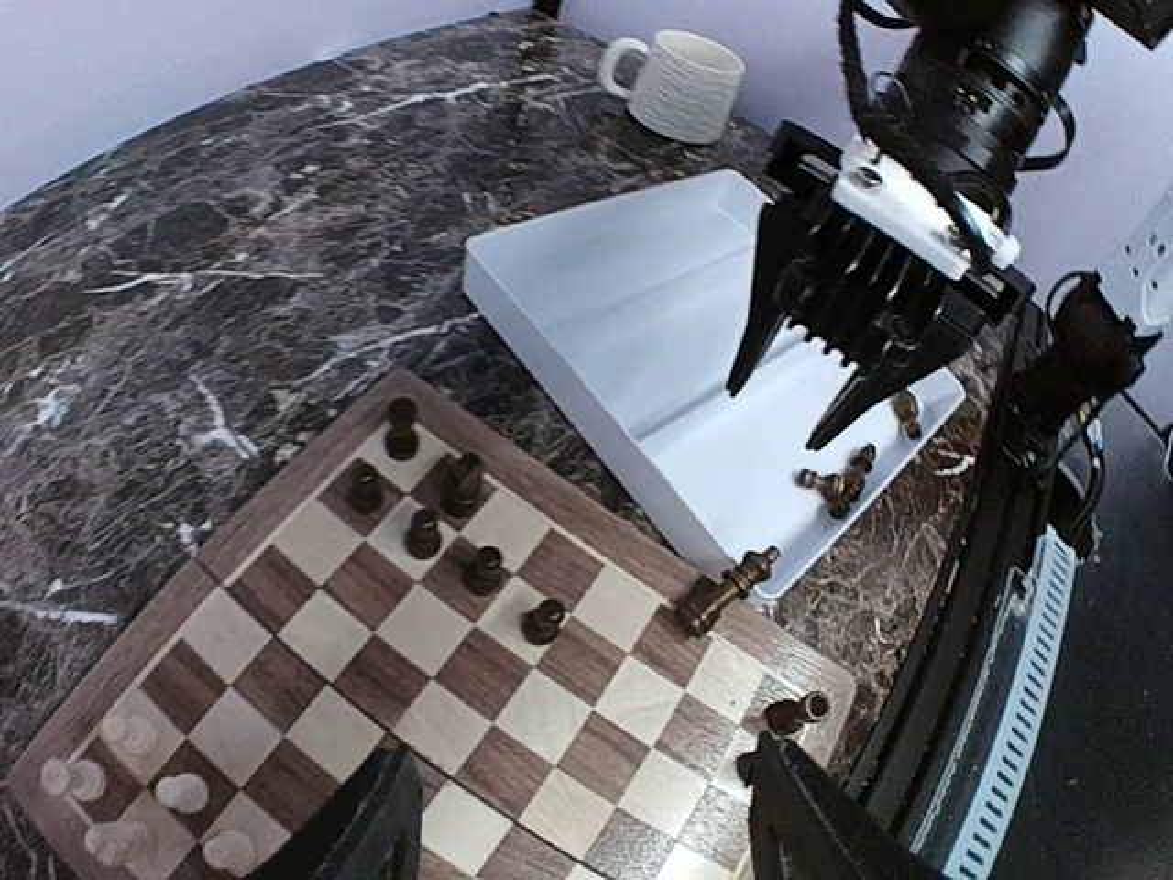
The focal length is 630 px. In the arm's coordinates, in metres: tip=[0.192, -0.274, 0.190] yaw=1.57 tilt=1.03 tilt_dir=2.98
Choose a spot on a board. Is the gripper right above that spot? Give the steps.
Board: at (306, 646)
Going straight down, the gripper lands at: (488, 797)
Offset right in the picture ≈ -0.077 m
Offset up in the picture ≈ 0.055 m
Picture right, in the arm's axes = (cos(yaw), sin(yaw)) = (cos(1.57), sin(1.57)) = (0.001, 1.000)
Picture up, in the arm's axes = (-sin(yaw), cos(yaw)) = (-1.000, 0.001)
Move = offset right * picture right + offset up * picture up = -0.077 * (0.001, 1.000) + 0.055 * (-1.000, 0.001) = (-0.055, -0.077) m
New position = tip + move = (0.192, -0.274) + (-0.055, -0.077) = (0.137, -0.351) m
Length of the move = sqrt((-0.055)^2 + (-0.077)^2) = 0.095 m
Lined up (within 0.02 m)? 0.095 >= 0.02, so no
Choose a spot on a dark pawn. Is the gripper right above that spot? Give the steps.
Dark pawn: at (400, 440)
Going straight down, the gripper lands at: (488, 797)
Offset right in the picture ≈ -0.048 m
Offset up in the picture ≈ 0.152 m
Picture right, in the arm's axes = (cos(yaw), sin(yaw)) = (cos(1.57), sin(1.57)) = (0.001, 1.000)
Picture up, in the arm's axes = (-sin(yaw), cos(yaw)) = (-1.000, 0.001)
Move = offset right * picture right + offset up * picture up = -0.048 * (0.001, 1.000) + 0.152 * (-1.000, 0.001) = (-0.152, -0.048) m
New position = tip + move = (0.192, -0.274) + (-0.152, -0.048) = (0.040, -0.322) m
Length of the move = sqrt((-0.152)^2 + (-0.048)^2) = 0.159 m
Lined up (within 0.02 m)? 0.159 >= 0.02, so no
